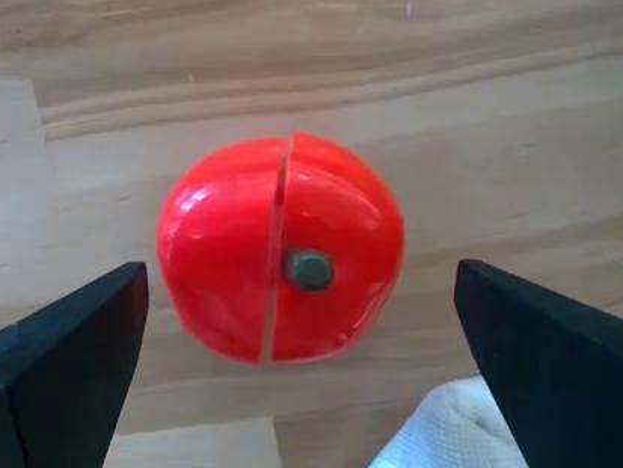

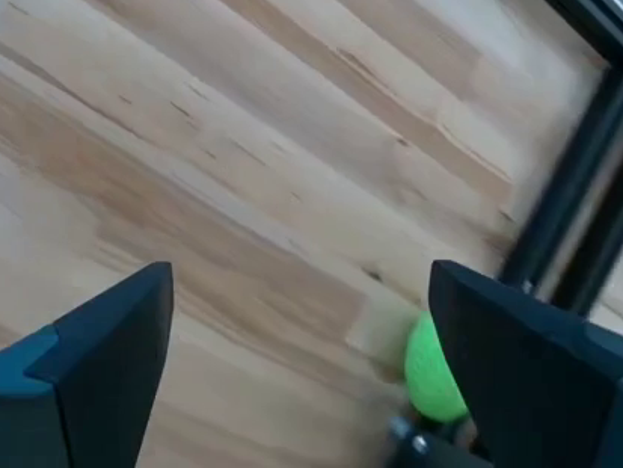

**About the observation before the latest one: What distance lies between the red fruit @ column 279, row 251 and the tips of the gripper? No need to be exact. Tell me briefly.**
That's about 0.01 metres.

